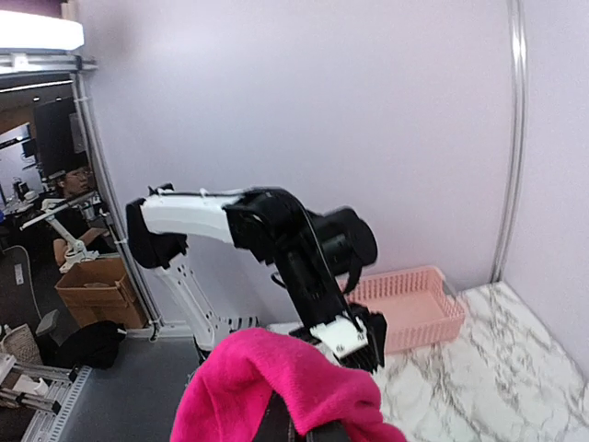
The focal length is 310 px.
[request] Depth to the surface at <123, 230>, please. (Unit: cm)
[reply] Approximately 70.4cm.
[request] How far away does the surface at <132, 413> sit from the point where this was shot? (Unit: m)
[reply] It's 0.553m away.
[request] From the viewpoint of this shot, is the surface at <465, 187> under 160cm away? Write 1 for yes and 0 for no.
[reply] 1
